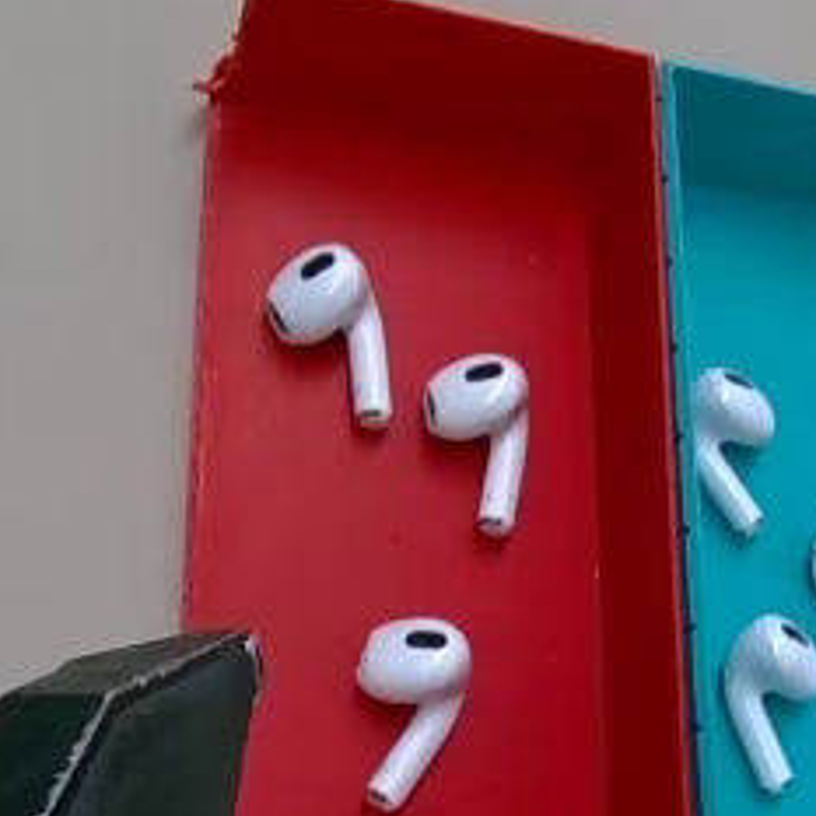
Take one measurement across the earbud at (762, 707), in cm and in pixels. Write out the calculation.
True span ≈ 2.5 cm
Opposite edges: (746, 759), (791, 623)
Span in pixels = √((791 − 746)² + (759 − 623)²) = 143 px
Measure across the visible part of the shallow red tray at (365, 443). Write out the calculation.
True span ≈ 7.8 cm
Opposite edges: (195, 452), (671, 427)
Span in pixels = √((671 − 195)² + (452 − 427)²) = 477 px
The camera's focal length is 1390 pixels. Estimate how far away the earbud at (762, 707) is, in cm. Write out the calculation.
Distance from the camera = focal length × true span / span in pixels = 1390 × 2.5 / 143 = 24.3 cm
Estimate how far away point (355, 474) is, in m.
0.233
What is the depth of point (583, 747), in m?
0.232
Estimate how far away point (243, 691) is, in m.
0.097
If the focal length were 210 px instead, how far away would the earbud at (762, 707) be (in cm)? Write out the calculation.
Distance from the camera = focal length × true span / span in pixels = 210 × 2.5 / 143 = 3.7 cm
